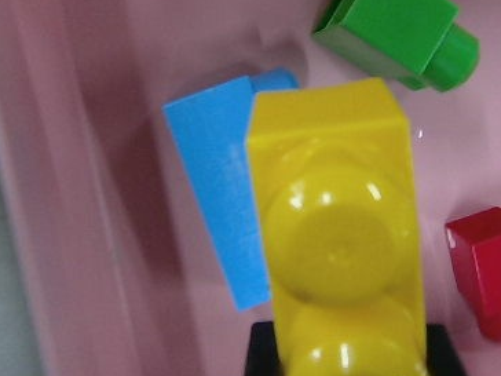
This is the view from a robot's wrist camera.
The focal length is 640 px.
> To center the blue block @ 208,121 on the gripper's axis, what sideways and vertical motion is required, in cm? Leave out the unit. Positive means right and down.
[-5.5, -4.7]
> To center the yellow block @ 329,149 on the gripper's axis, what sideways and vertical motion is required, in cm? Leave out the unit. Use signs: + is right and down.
[-0.8, -5.5]
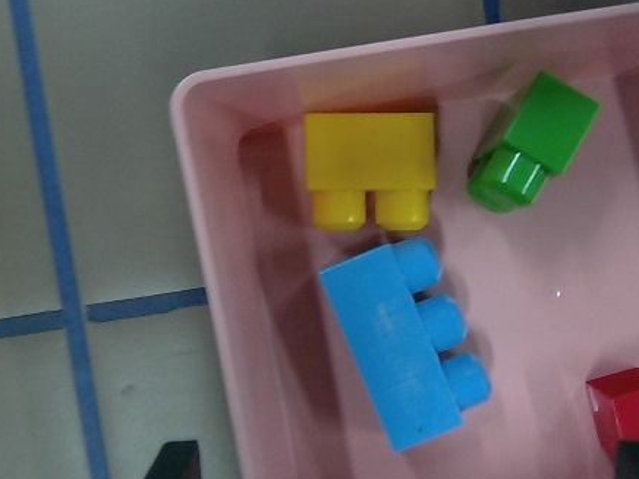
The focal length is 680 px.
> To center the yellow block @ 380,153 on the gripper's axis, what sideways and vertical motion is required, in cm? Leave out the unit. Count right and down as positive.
[-0.4, -6.4]
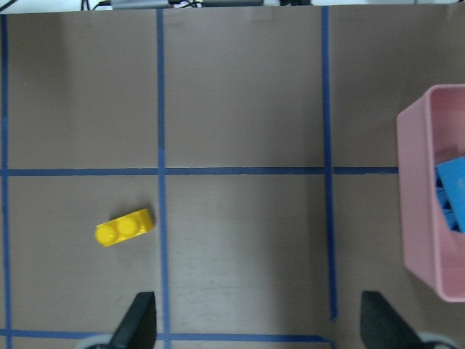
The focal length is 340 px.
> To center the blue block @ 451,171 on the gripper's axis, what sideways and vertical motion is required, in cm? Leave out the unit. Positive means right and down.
[26.8, -3.2]
